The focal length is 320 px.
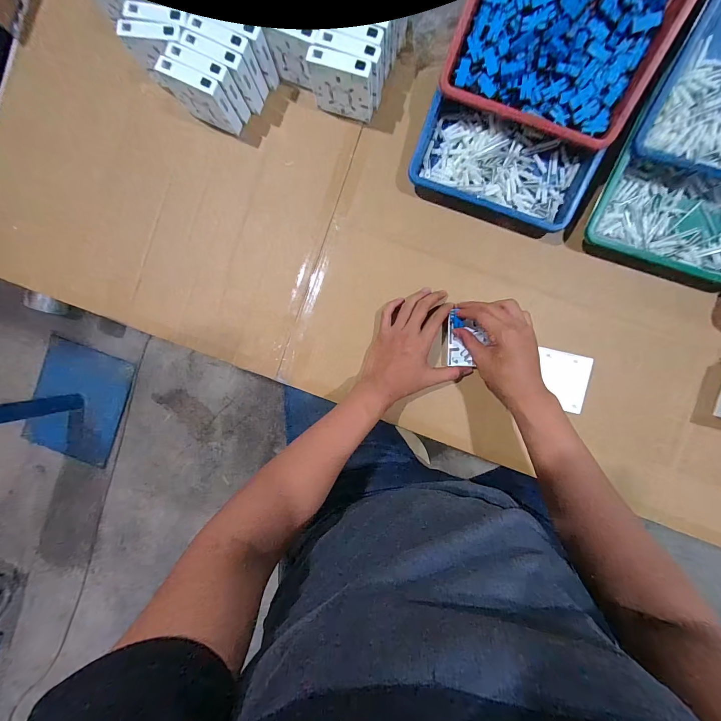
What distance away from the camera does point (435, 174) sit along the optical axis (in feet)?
1.579

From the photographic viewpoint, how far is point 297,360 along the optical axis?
522mm

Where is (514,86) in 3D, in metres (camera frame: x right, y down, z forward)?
(0.197, -0.351, 0.414)

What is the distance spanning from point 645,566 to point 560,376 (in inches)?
10.10

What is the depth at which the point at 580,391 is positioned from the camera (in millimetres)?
486

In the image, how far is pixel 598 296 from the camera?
488 millimetres

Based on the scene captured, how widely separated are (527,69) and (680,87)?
7.09 inches

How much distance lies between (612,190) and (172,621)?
667mm

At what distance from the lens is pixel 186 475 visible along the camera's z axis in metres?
1.326

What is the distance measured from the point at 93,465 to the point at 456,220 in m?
1.640

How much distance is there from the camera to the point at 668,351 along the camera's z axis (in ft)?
1.585

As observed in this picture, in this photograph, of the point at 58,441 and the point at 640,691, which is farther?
the point at 58,441

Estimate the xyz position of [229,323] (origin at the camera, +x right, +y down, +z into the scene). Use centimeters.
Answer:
(-21.9, -6.1, 53.9)

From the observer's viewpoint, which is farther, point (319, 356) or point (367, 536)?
point (319, 356)

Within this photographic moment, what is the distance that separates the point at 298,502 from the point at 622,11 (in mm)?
666

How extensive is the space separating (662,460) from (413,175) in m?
0.561

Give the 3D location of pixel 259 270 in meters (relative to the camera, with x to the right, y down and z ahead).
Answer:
(-0.166, -0.148, 0.528)

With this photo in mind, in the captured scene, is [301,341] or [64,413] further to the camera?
[64,413]

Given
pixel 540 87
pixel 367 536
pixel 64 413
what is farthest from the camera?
pixel 64 413

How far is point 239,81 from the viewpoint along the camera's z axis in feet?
1.464

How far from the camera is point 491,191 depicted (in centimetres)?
47.1

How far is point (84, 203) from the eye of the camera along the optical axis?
0.523 m

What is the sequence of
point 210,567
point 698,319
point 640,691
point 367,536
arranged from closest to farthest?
point 640,691 < point 210,567 < point 367,536 < point 698,319
